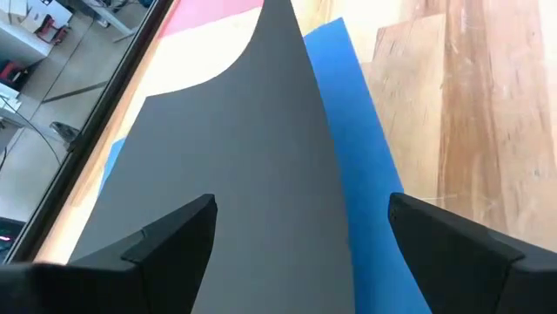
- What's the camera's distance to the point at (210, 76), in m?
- 0.305m.
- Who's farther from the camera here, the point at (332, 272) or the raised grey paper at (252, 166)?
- The raised grey paper at (252, 166).
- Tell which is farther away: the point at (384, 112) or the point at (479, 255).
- The point at (384, 112).
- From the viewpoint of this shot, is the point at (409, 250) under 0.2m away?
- Yep.
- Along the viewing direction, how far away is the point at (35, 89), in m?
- 4.219m.
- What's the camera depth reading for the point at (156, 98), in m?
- 0.335m.
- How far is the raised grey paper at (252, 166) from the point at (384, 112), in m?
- 0.098m.
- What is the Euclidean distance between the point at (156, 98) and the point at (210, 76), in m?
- 0.080m.
